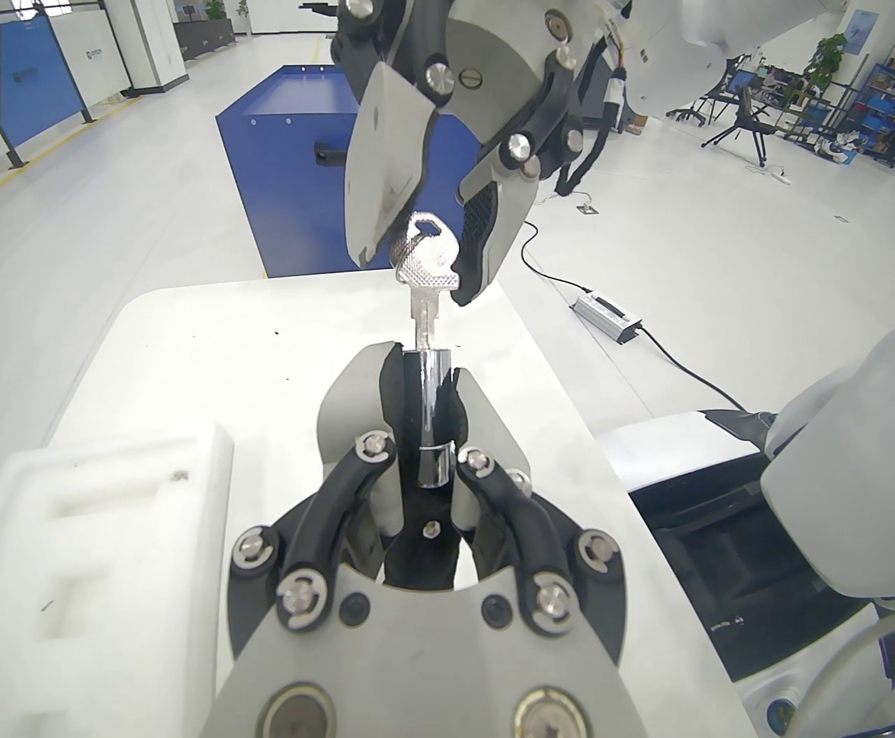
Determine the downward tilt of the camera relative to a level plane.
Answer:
approximately 47°
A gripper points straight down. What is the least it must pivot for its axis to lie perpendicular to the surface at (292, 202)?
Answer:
approximately 88°
